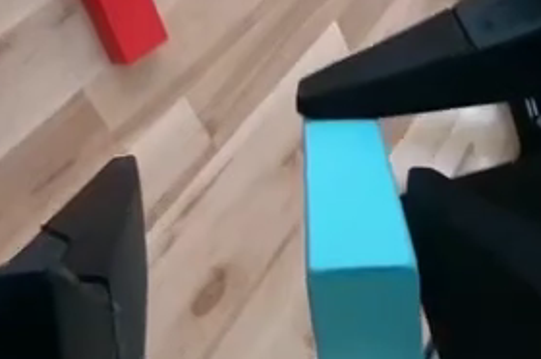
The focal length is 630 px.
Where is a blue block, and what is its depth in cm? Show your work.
Location: (362, 255)
Edges: (309, 275), (416, 268)
Apparent size = √((416 - 309)² + (275 - 268)²) = 107 px
True size ≈ 1.4 cm
Depth = focal length × true size / apparent size = 630 × 1.4 / 107 = 8.2 cm
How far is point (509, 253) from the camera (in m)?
0.074
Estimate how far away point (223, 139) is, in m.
0.379
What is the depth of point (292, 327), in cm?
43.0
